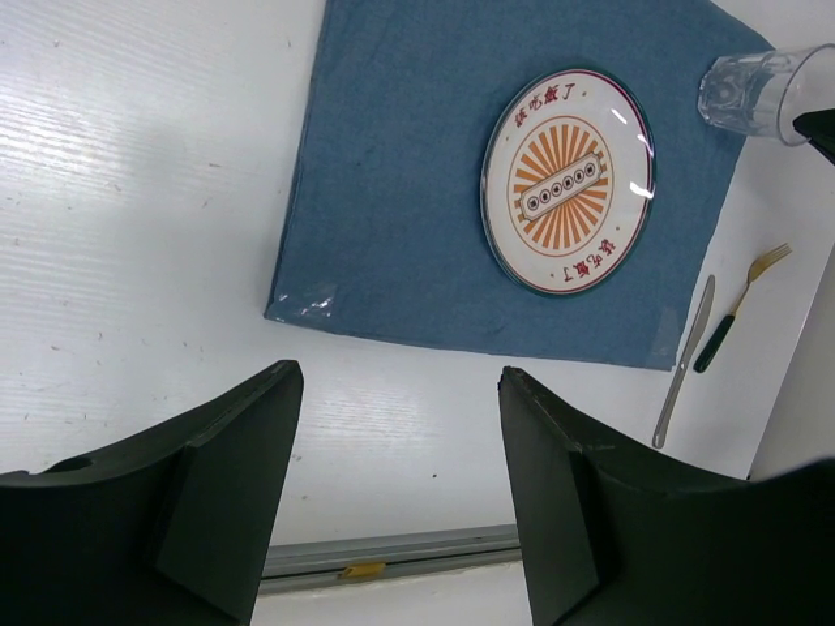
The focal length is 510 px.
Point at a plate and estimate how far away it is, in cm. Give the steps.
Location: (569, 162)
Opposite edges: (568, 69), (568, 294)
Apparent span = 294 − 69 = 225 px
True span ≈ 19.5 cm
Depth = focal length × true span / apparent span = 510 × 19.5 / 225 = 44.2 cm
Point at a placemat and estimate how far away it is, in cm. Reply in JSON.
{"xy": [386, 260], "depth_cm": 40.4}
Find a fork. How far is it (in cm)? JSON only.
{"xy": [766, 260], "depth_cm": 64.4}
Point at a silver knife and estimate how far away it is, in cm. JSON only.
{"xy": [702, 313], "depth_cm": 61.6}
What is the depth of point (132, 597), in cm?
6.9
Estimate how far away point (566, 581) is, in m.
0.08
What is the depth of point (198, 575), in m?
0.08
